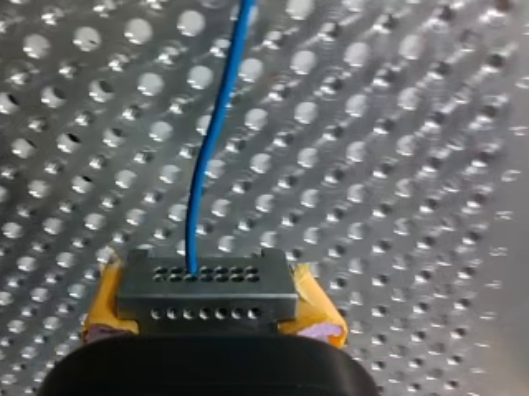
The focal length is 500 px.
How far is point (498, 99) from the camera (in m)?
0.194
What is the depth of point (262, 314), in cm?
12.2
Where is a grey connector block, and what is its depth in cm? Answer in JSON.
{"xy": [235, 299], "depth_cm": 12.1}
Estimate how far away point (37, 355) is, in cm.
28.1
